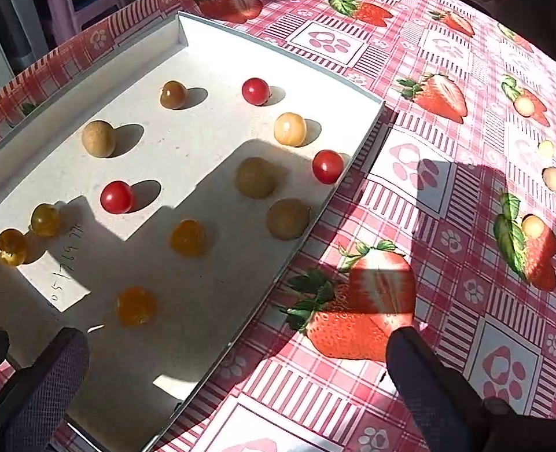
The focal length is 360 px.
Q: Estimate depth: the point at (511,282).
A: Depth: 23.1 cm.
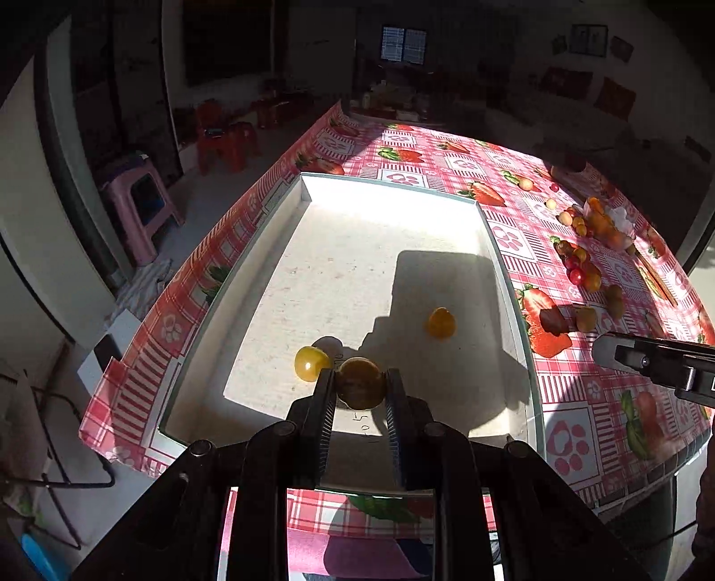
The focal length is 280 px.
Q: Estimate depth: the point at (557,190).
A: Depth: 44.1 cm.
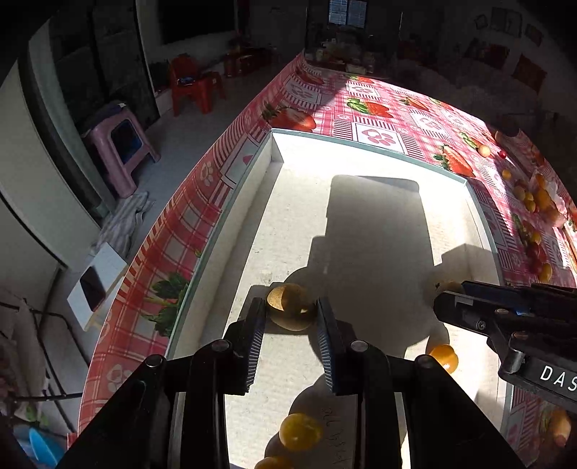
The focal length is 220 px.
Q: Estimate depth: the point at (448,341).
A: Depth: 11.6 cm.
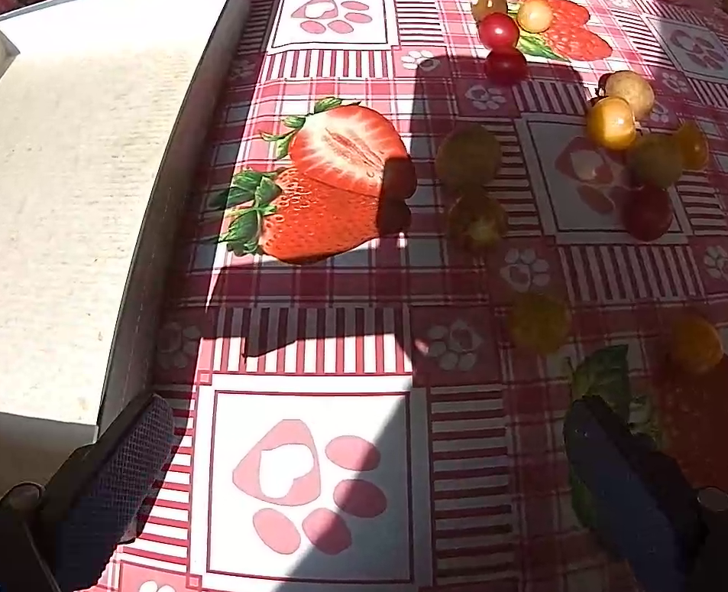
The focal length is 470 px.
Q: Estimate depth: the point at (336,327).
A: Depth: 15.9 cm.
